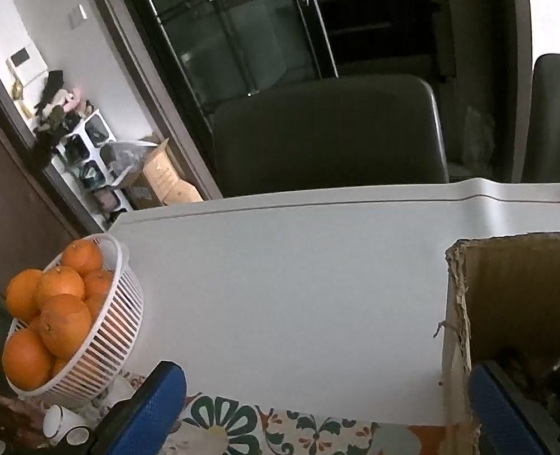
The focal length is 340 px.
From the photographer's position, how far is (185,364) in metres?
0.339

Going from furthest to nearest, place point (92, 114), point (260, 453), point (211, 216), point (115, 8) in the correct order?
1. point (92, 114)
2. point (115, 8)
3. point (211, 216)
4. point (260, 453)

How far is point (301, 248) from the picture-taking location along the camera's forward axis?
0.401 metres

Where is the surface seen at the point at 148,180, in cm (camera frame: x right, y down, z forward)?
(-62.7, -23.0, 154.4)

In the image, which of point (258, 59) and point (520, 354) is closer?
point (520, 354)

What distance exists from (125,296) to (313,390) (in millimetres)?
253

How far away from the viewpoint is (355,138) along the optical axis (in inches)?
18.22

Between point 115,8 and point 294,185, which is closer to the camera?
point 294,185

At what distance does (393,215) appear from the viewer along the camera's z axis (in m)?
0.389

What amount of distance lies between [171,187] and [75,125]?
0.606m

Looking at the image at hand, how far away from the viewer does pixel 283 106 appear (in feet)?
1.636

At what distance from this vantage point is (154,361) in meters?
0.356

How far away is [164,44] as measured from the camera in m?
1.320

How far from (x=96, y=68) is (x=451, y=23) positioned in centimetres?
155.8

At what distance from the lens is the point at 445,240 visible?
33.6 cm

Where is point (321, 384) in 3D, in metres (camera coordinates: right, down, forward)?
(0.034, 0.135, 0.272)

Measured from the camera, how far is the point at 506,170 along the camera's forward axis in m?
1.285

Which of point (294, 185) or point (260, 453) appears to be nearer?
point (260, 453)

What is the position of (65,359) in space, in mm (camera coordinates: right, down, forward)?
(-242, 134, 303)

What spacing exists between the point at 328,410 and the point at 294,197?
298 millimetres

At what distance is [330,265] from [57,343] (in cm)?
31.3

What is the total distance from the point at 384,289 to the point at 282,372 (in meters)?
0.127

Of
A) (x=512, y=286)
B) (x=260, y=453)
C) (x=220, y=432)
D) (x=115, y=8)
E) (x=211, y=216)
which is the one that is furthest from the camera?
(x=115, y=8)
